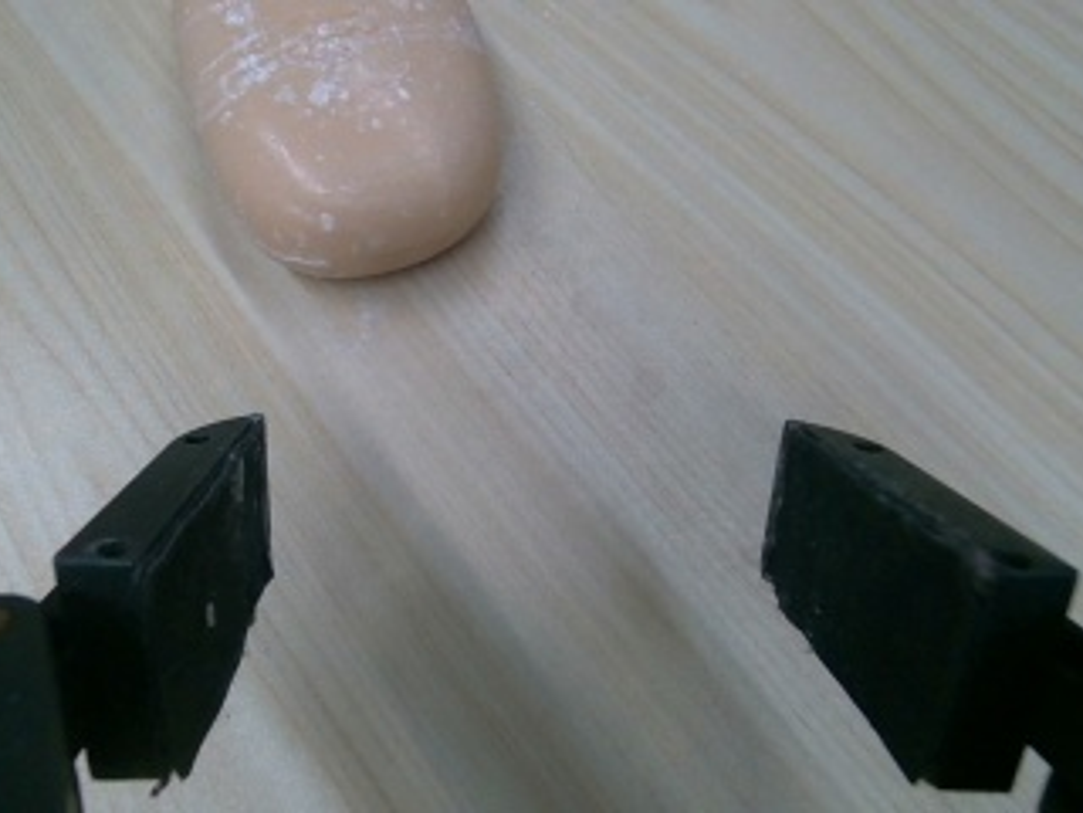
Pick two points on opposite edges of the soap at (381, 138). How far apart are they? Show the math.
Real size ≈ 5.5 cm
Opposite edges: (201, 138), (502, 138)
Size in pixels = 502 - 201 = 301 px
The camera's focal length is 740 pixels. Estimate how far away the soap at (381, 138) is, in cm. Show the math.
Distance from the camera = focal length × real size / size in pixels = 740 × 5.5 / 301 = 13.5 cm
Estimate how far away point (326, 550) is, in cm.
13.2
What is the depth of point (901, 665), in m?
0.072
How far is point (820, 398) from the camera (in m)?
0.140
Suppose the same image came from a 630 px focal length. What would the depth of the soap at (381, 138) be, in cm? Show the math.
Distance from the camera = focal length × real size / size in pixels = 630 × 5.5 / 301 = 11.5 cm
